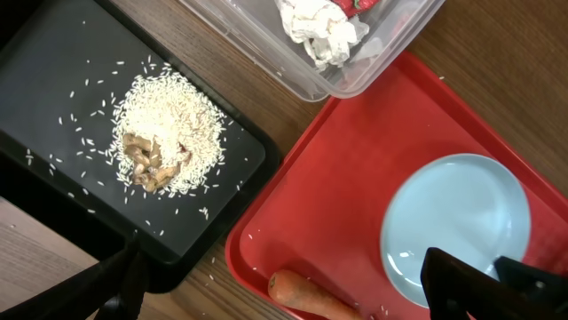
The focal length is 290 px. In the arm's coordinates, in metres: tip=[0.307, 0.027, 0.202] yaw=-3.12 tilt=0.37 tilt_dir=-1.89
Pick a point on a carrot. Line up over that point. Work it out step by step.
Carrot: at (293, 292)
Where the gripper would land: (256, 171)
Offset right in the image ≈ 0.036 m
Offset up in the image ≈ -0.121 m
Image right, in the arm's axes = (cos(yaw), sin(yaw)) = (cos(-3.12), sin(-3.12)) = (-1.000, -0.022)
Image up, in the arm's axes = (-sin(yaw), cos(yaw)) = (0.022, -1.000)
Move = offset right · image right + offset up · image up = 0.036 · (-1.000, -0.022) + (-0.121) · (0.022, -1.000) = (-0.039, 0.120) m
Goal = tip + move = (0.307, 0.027) + (-0.039, 0.120) = (0.268, 0.147) m
Length of the move = √((-0.039)² + 0.120²) = 0.126 m
Lined up already (within 0.02 m)? 0.126 ≥ 0.02, so no
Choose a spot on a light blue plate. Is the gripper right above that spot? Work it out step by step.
Light blue plate: at (458, 212)
Where the gripper would land: (256, 171)
Offset right in the image ≈ 0.241 m
Offset up in the image ≈ -0.052 m
Image right, in the arm's axes = (cos(yaw), sin(yaw)) = (cos(-3.12), sin(-3.12)) = (-1.000, -0.022)
Image up, in the arm's axes = (-sin(yaw), cos(yaw)) = (0.022, -1.000)
Move = offset right · image right + offset up · image up = 0.241 · (-1.000, -0.022) + (-0.052) · (0.022, -1.000) = (-0.242, 0.047) m
Goal = tip + move = (0.307, 0.027) + (-0.242, 0.047) = (0.065, 0.074) m
Length of the move = √((-0.242)² + 0.047²) = 0.247 m
Lined up (within 0.02 m)? 0.247 ≥ 0.02, so no
